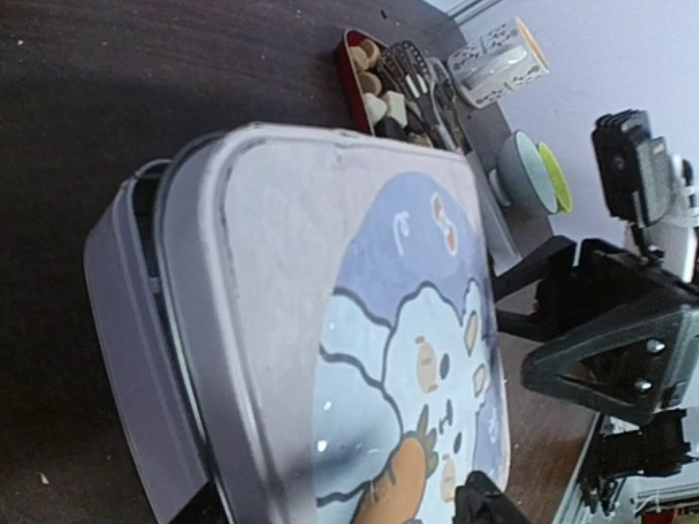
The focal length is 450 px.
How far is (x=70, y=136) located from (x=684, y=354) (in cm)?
30.5

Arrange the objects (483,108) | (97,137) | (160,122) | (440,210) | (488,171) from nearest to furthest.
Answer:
1. (440,210)
2. (97,137)
3. (160,122)
4. (488,171)
5. (483,108)

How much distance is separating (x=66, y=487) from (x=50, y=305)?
7.2 cm

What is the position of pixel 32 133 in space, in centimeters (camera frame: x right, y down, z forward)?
(-14.3, -5.8, 16.4)

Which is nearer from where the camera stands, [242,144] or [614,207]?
[242,144]

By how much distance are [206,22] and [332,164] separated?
0.769 feet

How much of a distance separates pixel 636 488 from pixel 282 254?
94.5 cm

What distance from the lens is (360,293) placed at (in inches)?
4.16

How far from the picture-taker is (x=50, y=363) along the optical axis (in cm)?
14.7

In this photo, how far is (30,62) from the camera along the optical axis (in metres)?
0.17

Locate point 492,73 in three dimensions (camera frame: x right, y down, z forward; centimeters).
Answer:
(17.4, -22.8, 49.7)

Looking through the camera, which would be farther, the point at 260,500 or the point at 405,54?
the point at 405,54

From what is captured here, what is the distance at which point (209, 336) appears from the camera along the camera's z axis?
0.07m

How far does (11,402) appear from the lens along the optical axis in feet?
0.43

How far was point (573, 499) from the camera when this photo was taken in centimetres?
46.0

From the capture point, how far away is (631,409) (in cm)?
17.6

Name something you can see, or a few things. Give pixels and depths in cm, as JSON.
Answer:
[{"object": "narrow red tray", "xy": [348, 53], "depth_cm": 34.9}, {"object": "chocolate", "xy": [378, 89], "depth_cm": 36.9}]

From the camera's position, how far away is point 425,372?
13.0 cm
